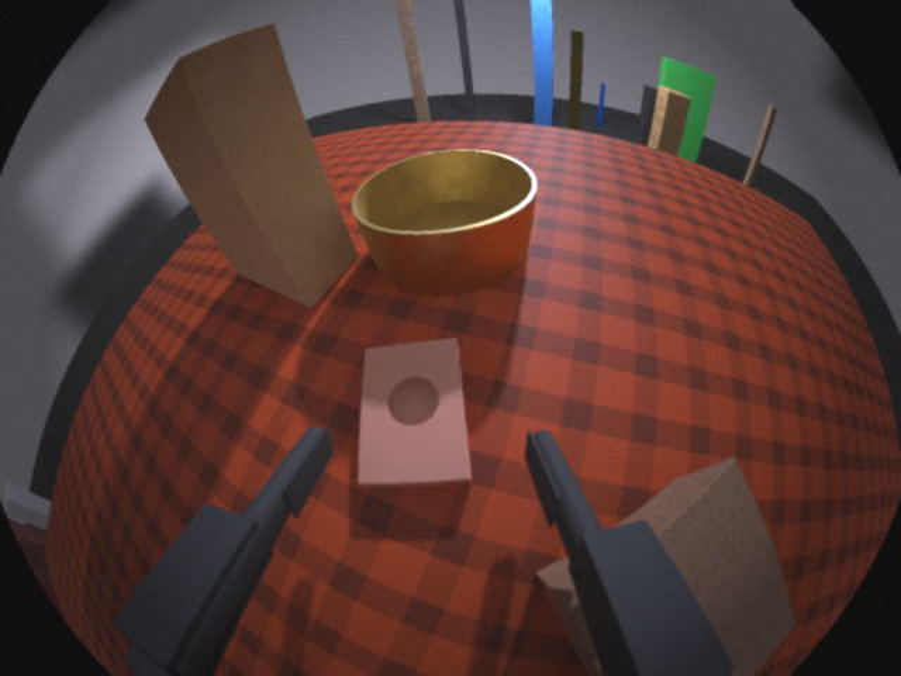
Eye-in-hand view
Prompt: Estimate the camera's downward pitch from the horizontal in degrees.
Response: 55 degrees

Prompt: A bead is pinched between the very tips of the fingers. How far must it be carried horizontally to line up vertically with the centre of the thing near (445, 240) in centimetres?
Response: 17 cm

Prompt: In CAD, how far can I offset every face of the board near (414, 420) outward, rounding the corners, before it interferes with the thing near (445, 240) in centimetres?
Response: 4 cm

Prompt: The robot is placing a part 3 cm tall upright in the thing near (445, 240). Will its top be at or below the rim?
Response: yes

